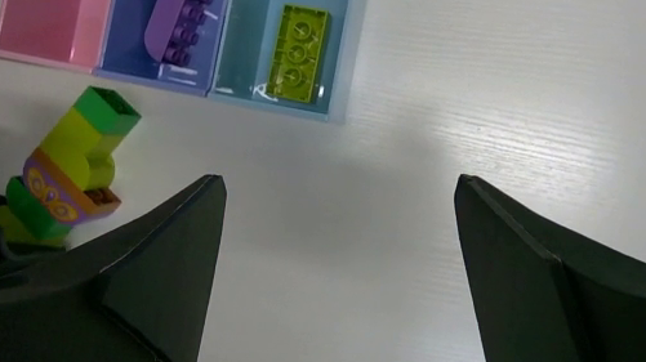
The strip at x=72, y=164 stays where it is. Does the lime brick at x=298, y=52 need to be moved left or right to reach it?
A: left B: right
A
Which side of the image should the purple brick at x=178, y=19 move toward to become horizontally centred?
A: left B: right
B
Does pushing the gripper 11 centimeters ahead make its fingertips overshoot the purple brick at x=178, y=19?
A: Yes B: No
B
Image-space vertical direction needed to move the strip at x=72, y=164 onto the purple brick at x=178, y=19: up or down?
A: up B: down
A
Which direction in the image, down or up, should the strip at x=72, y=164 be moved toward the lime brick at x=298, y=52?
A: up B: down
A
